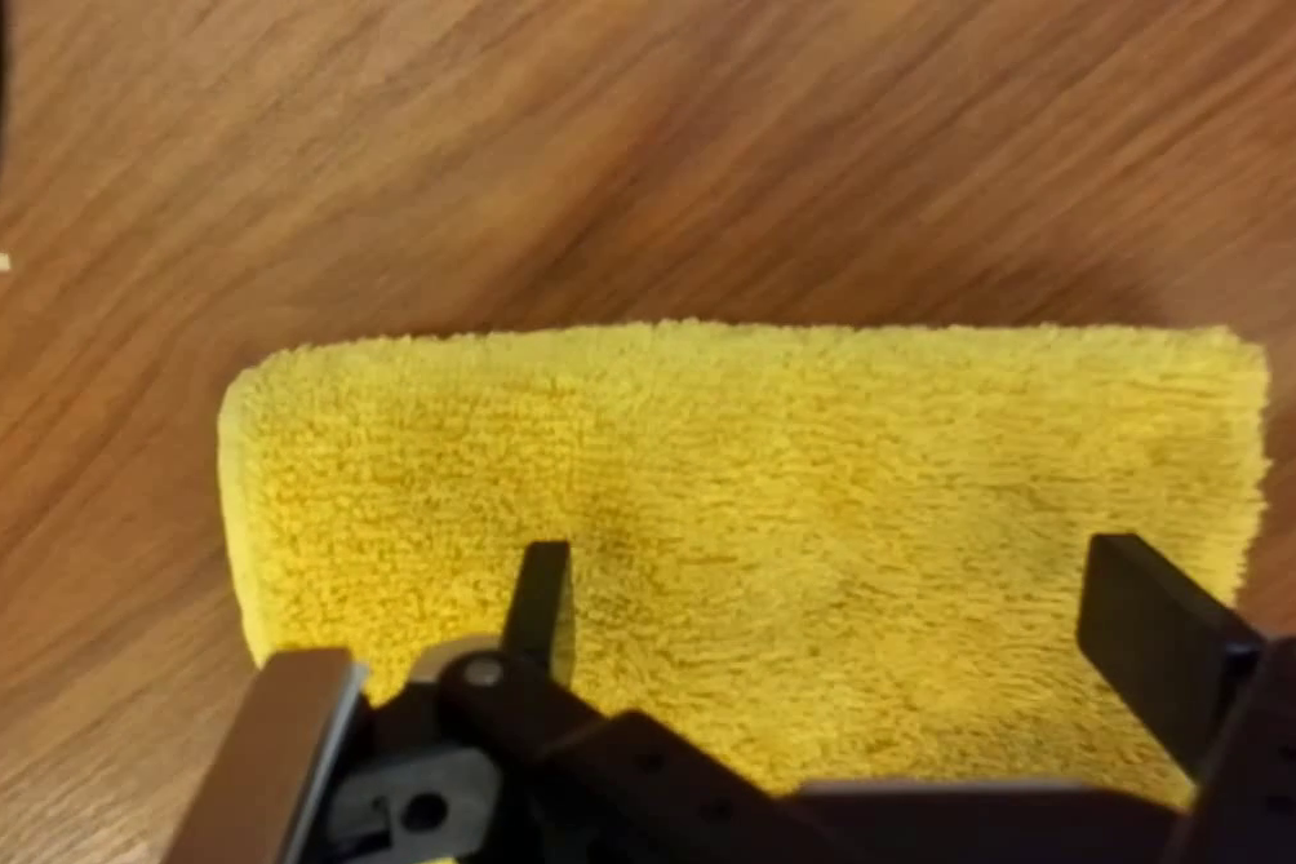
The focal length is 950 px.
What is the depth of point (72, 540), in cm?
19.2
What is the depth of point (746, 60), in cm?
15.7
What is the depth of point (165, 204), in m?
0.169
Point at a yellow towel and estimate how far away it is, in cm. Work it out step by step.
Position in the image: (826, 492)
Endpoints: (228, 543), (1240, 566)
Span in pixels = √((1240 - 228)² + (566 - 543)²) = 1012 px
Actual span ≈ 17.5 cm
Distance = focal length · actual span / span in pixels = 950 · 17.5 / 1012 = 16.4 cm
